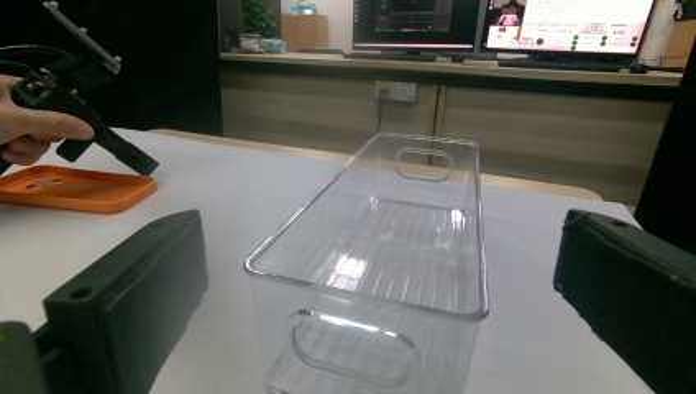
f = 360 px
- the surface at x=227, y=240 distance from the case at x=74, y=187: 8.7 inches
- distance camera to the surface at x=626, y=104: 50.8 inches
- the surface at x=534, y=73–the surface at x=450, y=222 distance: 38.1 inches
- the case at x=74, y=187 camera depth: 15.5 inches
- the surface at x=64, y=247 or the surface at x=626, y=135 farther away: The surface at x=626, y=135
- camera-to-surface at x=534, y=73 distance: 42.8 inches
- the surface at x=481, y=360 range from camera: 7.9 inches
